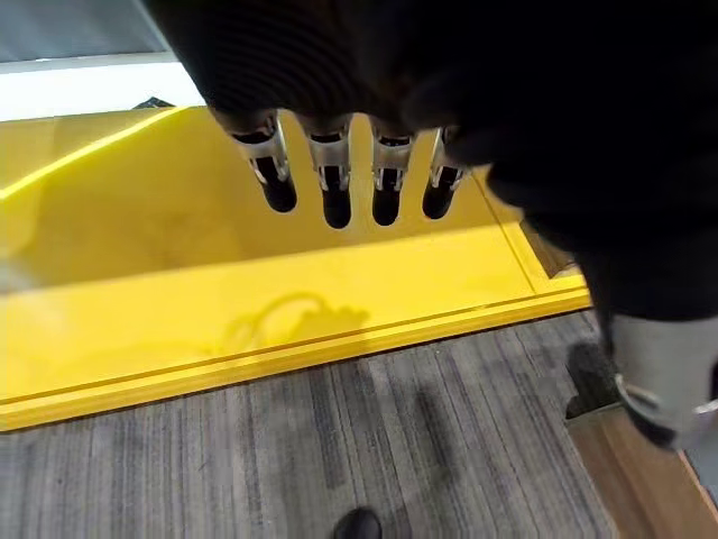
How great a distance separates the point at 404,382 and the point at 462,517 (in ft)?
0.683

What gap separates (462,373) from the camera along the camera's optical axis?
0.610 meters

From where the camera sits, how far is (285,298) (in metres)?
0.433

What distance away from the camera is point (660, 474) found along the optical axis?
467mm

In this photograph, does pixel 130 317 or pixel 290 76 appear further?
pixel 130 317

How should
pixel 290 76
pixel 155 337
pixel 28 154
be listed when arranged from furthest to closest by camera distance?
pixel 28 154
pixel 155 337
pixel 290 76

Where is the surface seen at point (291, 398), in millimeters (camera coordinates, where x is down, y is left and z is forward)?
(177, 122, 568)

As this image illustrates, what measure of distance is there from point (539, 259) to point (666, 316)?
18.25 inches

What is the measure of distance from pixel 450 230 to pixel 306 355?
0.860 ft

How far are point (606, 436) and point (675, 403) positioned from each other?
1.940 ft

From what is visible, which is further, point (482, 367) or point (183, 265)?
point (482, 367)

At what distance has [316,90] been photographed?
2.50 inches

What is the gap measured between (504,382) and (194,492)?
1.675 feet

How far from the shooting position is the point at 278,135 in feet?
0.348

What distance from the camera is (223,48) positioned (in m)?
0.053

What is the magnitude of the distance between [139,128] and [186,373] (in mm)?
402

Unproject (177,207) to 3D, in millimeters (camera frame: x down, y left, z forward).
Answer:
(-112, 258, 481)

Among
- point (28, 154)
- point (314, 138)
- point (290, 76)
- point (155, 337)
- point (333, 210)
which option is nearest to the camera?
point (290, 76)

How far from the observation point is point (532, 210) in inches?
2.53

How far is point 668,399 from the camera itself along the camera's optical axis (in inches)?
3.16

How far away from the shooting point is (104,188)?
48.5cm

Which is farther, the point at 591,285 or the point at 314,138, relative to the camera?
the point at 314,138

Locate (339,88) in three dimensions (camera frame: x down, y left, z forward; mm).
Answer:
(-36, 5, 62)
